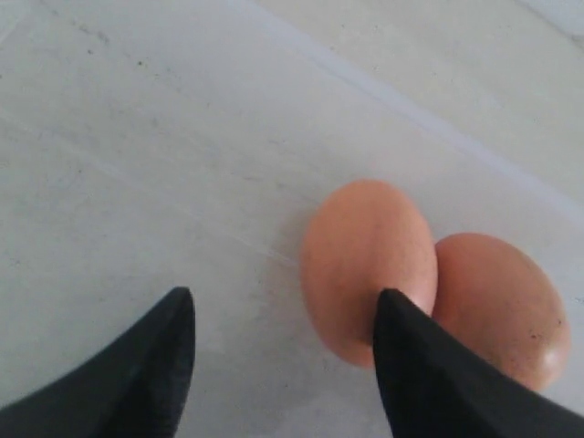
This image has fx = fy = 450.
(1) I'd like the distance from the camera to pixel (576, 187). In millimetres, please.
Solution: 216 mm
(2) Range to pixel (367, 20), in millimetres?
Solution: 207 mm
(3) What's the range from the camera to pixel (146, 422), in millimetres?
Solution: 80 mm
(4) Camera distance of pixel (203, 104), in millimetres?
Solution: 175 mm
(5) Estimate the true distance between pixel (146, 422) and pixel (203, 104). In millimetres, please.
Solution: 123 mm
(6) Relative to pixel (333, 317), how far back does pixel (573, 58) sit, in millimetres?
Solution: 105 mm
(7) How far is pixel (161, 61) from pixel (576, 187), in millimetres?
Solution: 196 mm
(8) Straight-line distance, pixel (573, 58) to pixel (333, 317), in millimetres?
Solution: 201 mm
